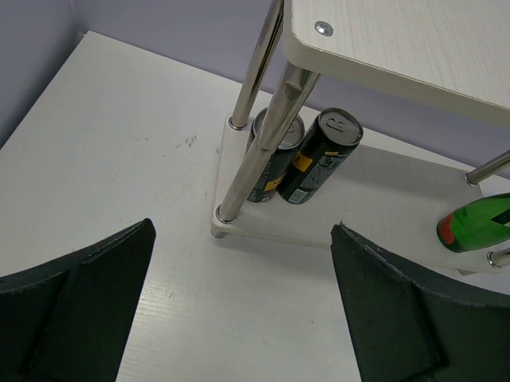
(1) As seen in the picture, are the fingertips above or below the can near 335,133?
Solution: The fingertips appear below the can near 335,133 in the picture.
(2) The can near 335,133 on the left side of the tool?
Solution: No.
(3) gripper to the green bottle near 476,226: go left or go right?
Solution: In this image, the green bottle near 476,226 sits on the gripper's right.
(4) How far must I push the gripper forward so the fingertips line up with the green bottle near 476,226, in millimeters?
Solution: The axial distance from the jaws to the green bottle near 476,226 is 171 mm.
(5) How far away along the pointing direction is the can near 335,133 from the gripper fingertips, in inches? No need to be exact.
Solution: The approach-axis offset between the TCP and the can near 335,133 is 7 in.
